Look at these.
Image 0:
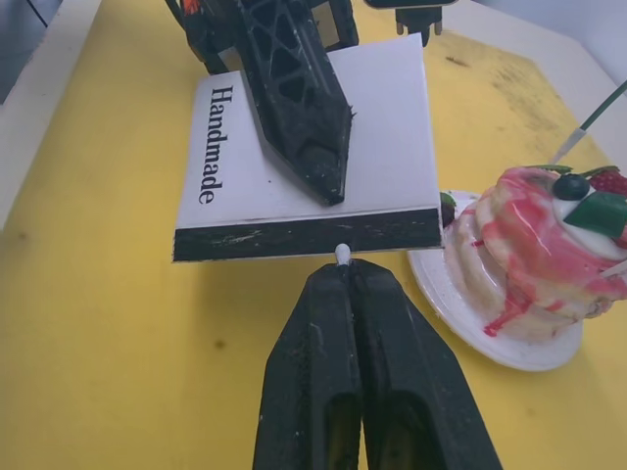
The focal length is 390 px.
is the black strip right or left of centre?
Right
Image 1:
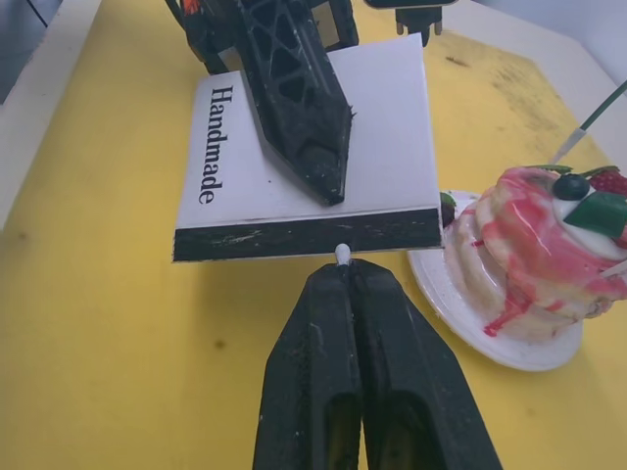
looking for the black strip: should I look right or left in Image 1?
Right
